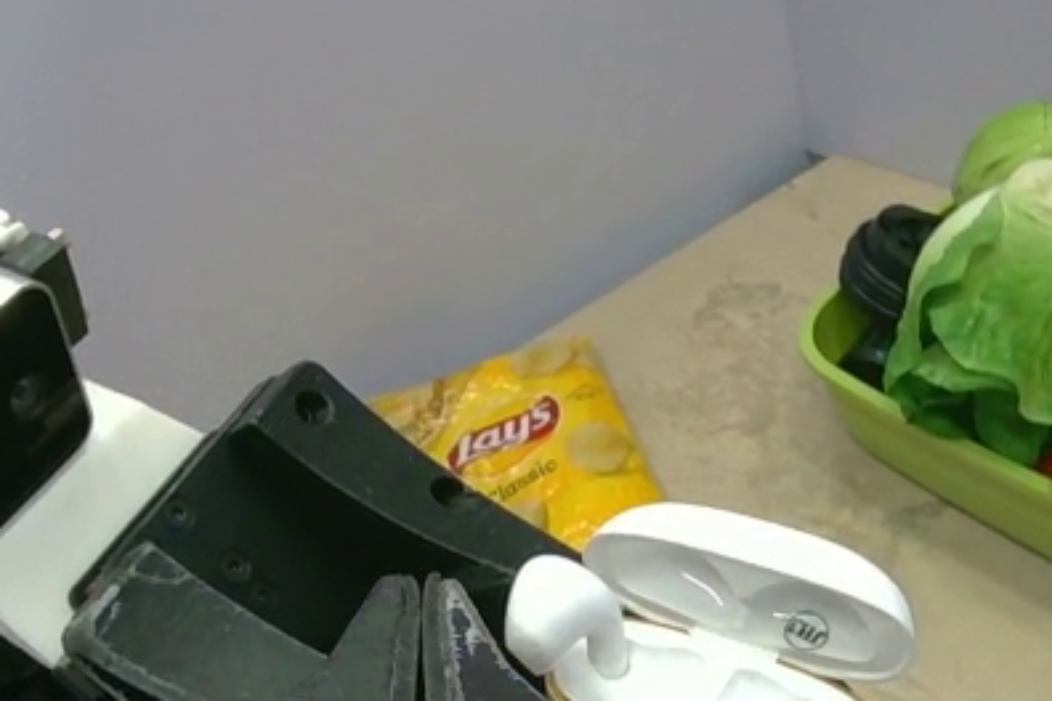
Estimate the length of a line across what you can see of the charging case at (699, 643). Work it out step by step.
Physical size: about 5.5 cm
Edge pixels: (511, 590), (846, 686)
Apparent size = sqrt((846 - 511)^2 + (686 - 590)^2) = 348 px
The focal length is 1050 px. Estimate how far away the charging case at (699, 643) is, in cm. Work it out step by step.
Depth = focal length * physical size / apparent size = 1050 * 5.5 / 348 = 16.6 cm
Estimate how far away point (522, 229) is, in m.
0.839
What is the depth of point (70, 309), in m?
0.202
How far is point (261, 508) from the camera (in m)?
0.204
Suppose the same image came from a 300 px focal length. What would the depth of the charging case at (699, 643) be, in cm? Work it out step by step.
Depth = focal length * physical size / apparent size = 300 * 5.5 / 348 = 4.7 cm
